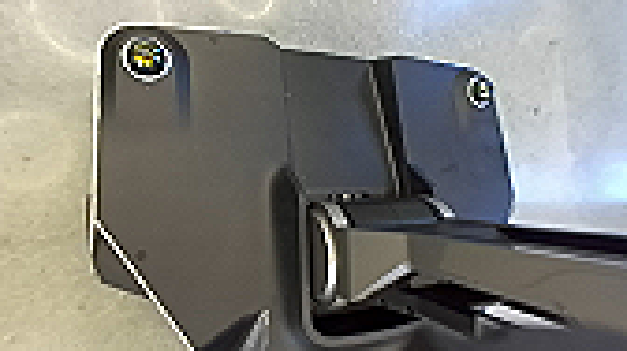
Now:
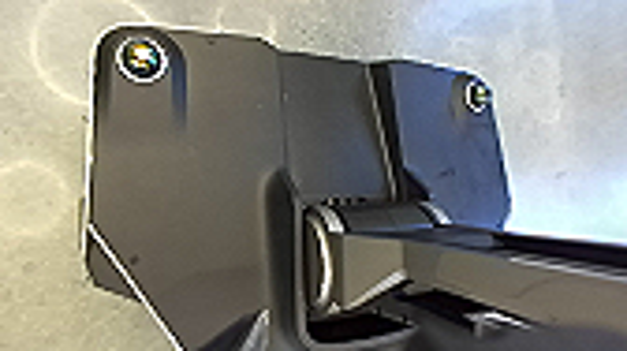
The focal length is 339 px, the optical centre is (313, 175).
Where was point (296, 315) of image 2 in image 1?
[302, 308]
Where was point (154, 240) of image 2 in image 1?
[161, 237]
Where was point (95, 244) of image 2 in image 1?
[102, 240]
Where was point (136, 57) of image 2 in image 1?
[140, 57]
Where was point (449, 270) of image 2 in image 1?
[454, 261]
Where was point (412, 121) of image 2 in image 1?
[415, 117]
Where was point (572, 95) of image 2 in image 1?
[575, 90]
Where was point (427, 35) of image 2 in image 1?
[428, 32]
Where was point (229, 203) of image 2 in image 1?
[234, 199]
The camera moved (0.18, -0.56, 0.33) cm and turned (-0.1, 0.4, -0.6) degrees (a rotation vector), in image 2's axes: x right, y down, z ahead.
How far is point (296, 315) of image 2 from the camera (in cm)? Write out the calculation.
Same point in image 1: (302, 308)
Lens distortion: small
Without the rotation = (302, 308) rotated by (0.1, -0.4, 0.6) degrees = (298, 307)
Parallax in y = 307 - 315 = -8 px, too small to triangulate
Depth by eye ≈ 39.3 cm
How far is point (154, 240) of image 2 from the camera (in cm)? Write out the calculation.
Same point in image 1: (161, 237)
Lens distortion: small
Without the rotation = (161, 237) rotated by (0.1, -0.4, 0.6) degrees = (158, 235)
Parallax in y = 235 - 240 = -5 px, too small to triangulate
Depth by eye ≈ 38.1 cm
